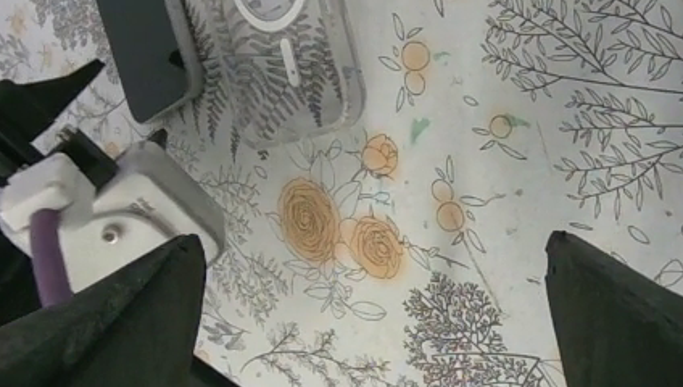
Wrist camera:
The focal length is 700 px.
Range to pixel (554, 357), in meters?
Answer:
0.24 m
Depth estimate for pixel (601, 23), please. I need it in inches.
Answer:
8 in
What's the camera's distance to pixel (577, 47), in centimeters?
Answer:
21 cm
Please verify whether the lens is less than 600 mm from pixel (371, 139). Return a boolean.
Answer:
True
